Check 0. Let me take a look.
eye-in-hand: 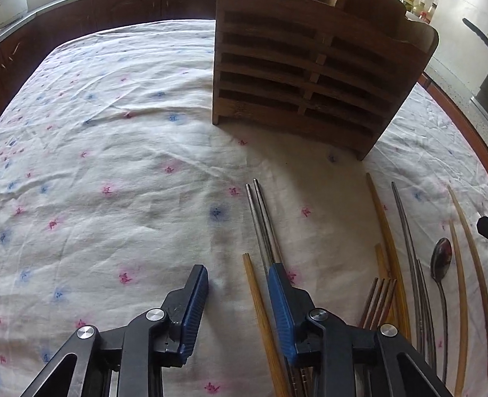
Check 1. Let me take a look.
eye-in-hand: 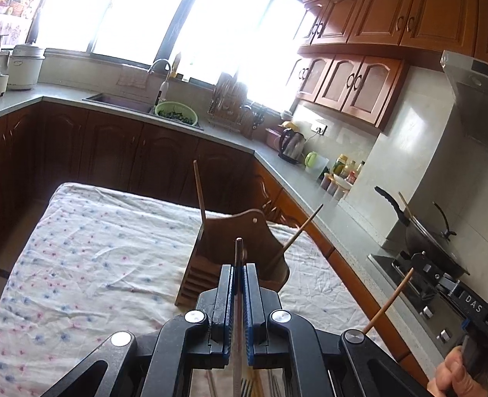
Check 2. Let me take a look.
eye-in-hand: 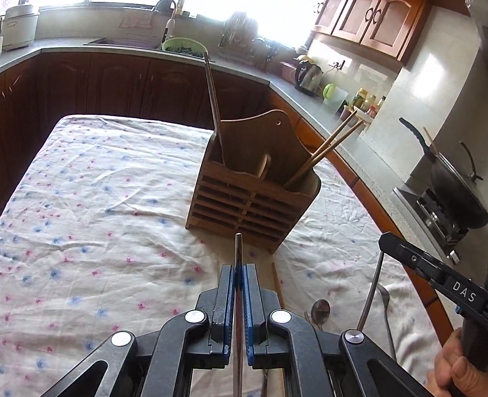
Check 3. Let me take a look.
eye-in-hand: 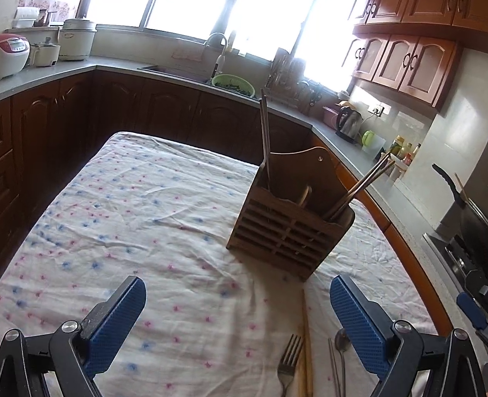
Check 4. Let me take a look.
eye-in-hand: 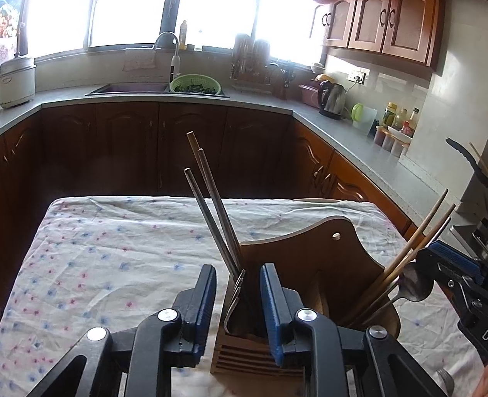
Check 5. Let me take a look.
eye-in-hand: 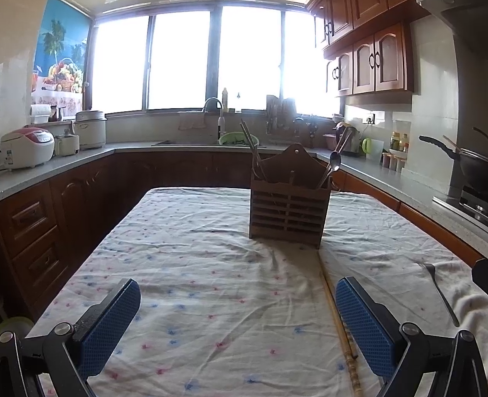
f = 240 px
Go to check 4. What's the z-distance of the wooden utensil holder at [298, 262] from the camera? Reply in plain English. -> The wooden utensil holder at [298, 262] sits about 19 cm away.
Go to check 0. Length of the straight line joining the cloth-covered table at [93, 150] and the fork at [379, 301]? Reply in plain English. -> roughly 23 cm
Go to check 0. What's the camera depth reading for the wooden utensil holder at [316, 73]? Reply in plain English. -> The depth is 14 cm.
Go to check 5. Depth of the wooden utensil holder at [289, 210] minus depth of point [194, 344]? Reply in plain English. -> By about 22 cm.
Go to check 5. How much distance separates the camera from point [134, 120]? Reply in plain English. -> Depth: 200 cm.
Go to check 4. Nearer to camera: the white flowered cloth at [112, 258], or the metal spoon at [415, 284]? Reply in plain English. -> Should be the metal spoon.
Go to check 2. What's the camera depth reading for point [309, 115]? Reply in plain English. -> Roughly 98 cm from the viewpoint.
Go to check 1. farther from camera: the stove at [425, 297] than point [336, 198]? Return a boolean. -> false
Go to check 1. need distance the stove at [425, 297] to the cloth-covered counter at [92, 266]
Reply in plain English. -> The distance is about 95 cm.
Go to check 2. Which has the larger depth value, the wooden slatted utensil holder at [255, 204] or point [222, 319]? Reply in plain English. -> I think the wooden slatted utensil holder at [255, 204].
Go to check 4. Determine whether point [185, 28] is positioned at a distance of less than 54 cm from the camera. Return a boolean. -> false
